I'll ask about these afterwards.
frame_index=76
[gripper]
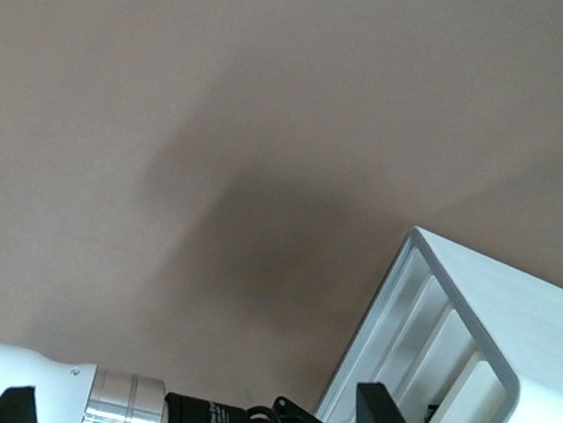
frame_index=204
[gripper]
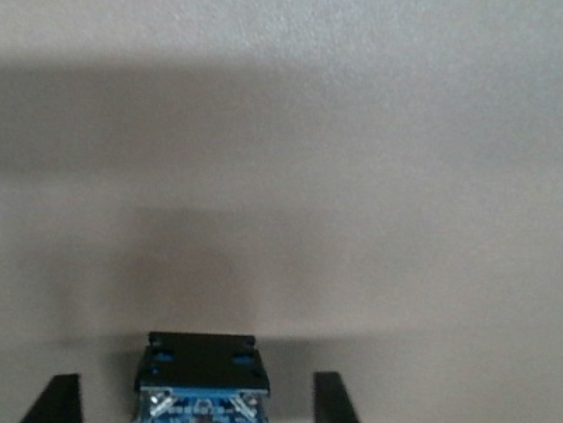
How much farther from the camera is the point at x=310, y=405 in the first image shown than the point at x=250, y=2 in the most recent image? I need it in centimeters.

50.4

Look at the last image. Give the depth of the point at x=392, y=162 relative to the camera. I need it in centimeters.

15.0

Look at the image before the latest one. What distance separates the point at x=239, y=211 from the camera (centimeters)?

56.8

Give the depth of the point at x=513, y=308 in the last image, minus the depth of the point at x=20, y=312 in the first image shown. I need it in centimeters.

-44.2

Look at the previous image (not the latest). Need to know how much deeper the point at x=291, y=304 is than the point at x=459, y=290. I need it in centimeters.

18.7

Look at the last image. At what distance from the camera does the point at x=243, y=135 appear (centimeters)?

14.2

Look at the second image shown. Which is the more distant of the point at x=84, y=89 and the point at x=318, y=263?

point at x=318, y=263

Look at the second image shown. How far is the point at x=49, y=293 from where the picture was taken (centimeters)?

14.6

